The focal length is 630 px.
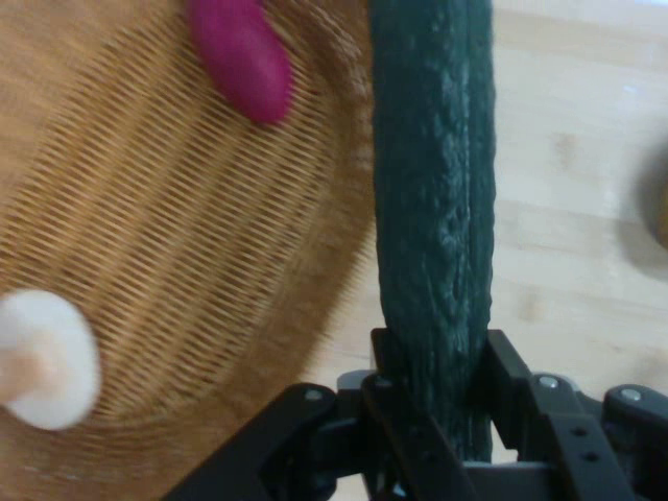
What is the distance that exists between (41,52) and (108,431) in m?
0.228

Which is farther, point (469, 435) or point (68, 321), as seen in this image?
point (68, 321)

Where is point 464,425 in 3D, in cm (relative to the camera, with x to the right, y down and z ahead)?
(3.3, 4.4, 15.9)

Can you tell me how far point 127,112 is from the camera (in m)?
0.393

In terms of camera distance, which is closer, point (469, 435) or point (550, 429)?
point (550, 429)

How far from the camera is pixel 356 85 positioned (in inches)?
14.79

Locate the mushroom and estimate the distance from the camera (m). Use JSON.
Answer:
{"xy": [42, 360], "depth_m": 0.363}

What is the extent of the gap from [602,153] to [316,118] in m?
0.177

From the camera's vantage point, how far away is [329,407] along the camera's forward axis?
12.9 centimetres

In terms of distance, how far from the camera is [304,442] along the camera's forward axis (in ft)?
0.406

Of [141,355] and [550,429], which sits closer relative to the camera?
[550,429]

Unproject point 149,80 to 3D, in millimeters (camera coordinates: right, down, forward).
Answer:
(-115, -105, 394)

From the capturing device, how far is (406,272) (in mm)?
152

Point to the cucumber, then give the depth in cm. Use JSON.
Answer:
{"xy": [433, 209], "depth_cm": 14.6}

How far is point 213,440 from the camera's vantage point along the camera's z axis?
0.366 metres

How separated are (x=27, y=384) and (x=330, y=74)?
25.1cm

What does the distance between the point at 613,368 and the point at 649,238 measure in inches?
3.21

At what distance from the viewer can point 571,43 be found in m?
0.397

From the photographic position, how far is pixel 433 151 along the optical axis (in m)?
0.144
